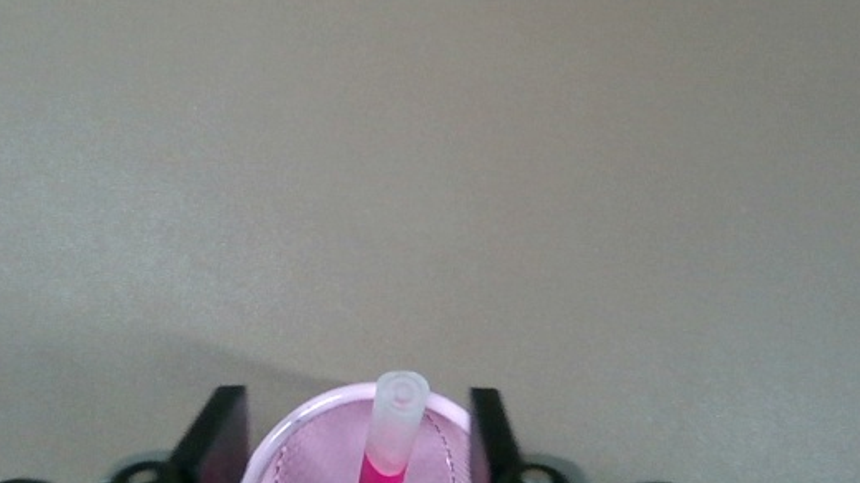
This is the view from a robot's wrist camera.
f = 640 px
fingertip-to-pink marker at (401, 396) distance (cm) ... 2
